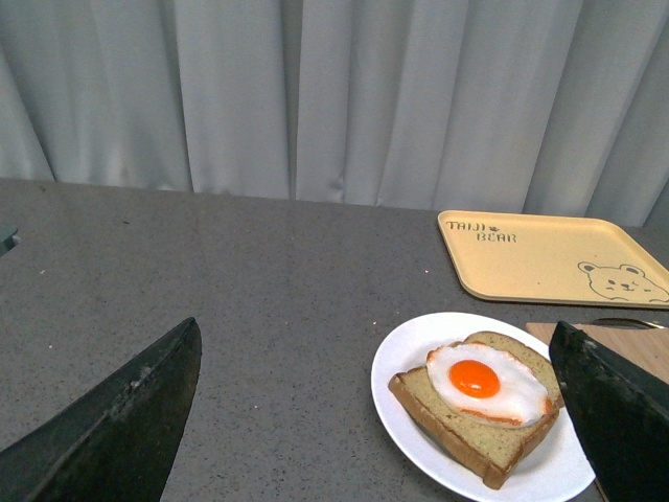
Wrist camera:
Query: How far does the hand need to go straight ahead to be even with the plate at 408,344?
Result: About 0.247 m
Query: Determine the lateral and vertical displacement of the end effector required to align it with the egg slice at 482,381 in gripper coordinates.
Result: Right 0.118 m, down 0.205 m
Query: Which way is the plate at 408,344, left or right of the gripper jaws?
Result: Right
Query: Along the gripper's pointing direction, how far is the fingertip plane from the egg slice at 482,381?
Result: About 0.178 m
